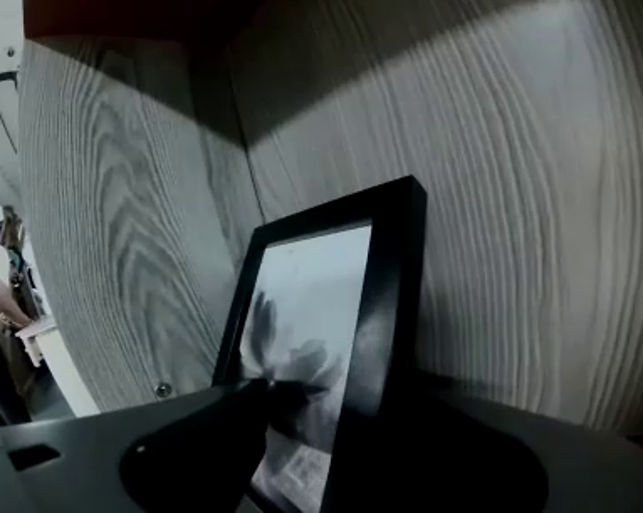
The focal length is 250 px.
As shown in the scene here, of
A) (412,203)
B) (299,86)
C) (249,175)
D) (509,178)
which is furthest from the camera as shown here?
(249,175)

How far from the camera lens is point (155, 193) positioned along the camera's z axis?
0.125 meters

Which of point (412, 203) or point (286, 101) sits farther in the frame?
point (286, 101)

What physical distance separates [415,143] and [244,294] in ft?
0.354

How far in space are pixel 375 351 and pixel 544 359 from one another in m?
0.074

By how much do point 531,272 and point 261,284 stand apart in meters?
0.118

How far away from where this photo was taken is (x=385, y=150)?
0.104 meters

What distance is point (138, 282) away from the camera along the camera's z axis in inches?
4.56

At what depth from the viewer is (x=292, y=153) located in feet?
0.457

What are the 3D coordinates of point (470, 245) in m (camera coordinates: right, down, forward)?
(0.059, -0.004, 0.092)

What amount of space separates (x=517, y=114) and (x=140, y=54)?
0.198 metres

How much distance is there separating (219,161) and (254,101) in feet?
0.152

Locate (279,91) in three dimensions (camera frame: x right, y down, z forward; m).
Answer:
(-0.025, -0.097, 0.132)

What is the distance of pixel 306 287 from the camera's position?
11.2cm

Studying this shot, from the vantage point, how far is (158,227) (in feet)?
0.414

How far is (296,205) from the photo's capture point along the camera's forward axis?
149mm

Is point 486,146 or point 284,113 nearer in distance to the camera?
point 486,146

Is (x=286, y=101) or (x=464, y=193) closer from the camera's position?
(x=464, y=193)

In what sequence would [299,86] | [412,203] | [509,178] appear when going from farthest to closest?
[299,86], [412,203], [509,178]

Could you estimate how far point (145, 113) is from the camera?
118mm

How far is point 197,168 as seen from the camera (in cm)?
14.5

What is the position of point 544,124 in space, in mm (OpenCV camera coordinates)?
(75, -44, 63)

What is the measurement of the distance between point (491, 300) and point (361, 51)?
12.3 cm
